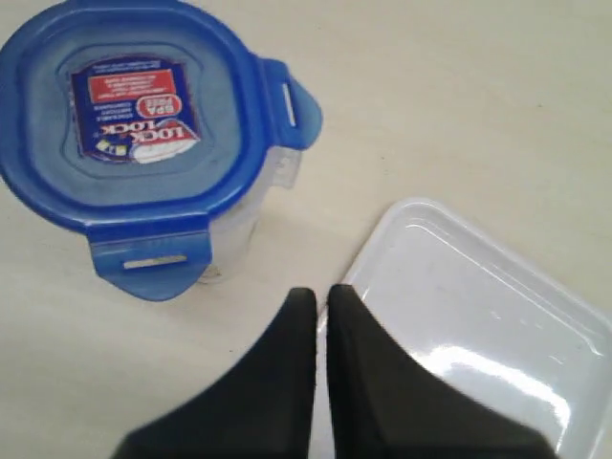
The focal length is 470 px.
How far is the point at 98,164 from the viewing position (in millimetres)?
138

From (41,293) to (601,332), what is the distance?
389 millimetres

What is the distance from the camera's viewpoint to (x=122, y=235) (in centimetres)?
13.5

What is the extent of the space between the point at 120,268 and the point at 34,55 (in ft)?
0.23

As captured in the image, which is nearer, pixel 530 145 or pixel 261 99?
pixel 261 99

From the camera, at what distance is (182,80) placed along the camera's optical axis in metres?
0.15

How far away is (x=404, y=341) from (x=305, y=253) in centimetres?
9.1

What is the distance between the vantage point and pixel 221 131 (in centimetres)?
14.9

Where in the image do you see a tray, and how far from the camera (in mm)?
(498,316), 343 mm

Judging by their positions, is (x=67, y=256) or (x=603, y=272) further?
(x=603, y=272)

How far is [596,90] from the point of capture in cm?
41.6

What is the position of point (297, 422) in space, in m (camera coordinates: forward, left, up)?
(0.060, 0.001, -0.027)

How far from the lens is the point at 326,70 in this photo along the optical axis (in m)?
0.38

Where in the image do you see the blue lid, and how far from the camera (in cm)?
(129, 116), 14.3 cm

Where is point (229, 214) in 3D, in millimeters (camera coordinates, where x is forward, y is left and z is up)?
(153, 24, -1)

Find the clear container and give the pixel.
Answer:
(273, 178)

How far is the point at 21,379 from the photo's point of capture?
11.26 inches

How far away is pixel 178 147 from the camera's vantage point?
0.14 meters

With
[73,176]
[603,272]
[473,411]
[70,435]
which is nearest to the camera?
[473,411]

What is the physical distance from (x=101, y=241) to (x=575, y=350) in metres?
0.34
